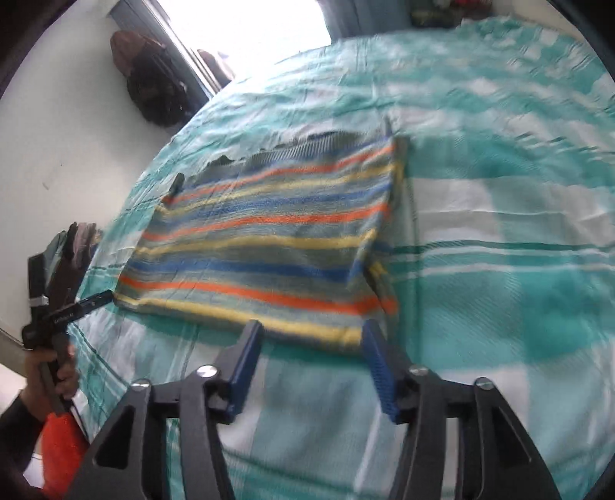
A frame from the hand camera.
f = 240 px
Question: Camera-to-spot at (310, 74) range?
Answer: I'd say 540 mm.

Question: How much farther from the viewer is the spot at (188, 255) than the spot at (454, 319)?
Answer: The spot at (188, 255) sits 131 mm further back.

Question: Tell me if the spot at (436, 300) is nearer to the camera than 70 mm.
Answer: Nope.

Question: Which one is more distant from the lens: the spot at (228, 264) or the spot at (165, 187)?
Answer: That would be the spot at (165, 187).

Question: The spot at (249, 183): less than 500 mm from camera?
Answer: Yep.

